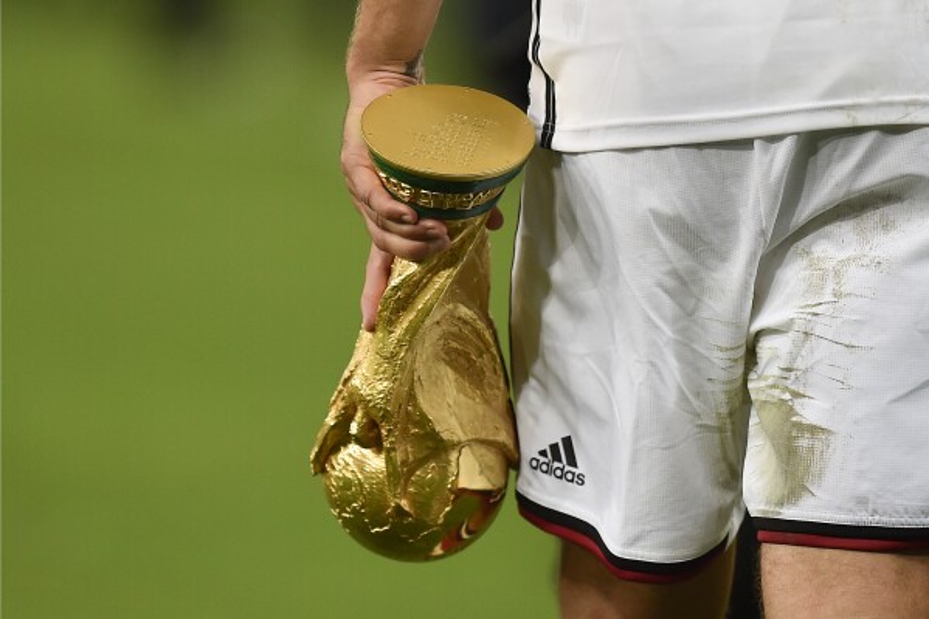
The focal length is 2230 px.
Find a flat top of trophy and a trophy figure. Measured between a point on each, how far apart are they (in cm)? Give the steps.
Flat top of trophy: pixel (447, 132), depth ~ 163.6 cm
Trophy figure: pixel (431, 337), depth ~ 171.3 cm
Gap across the image ~ 15.2 cm
Depth gap = 171.3 - 163.6 = 7.7 cm
Distance = sqrt(gap across the image**2 + depth gap**2) = sqrt(15.2**2 + 7.7**2) = 17.0 cm
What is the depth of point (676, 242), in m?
1.598
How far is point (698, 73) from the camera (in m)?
1.549
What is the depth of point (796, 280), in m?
1.569
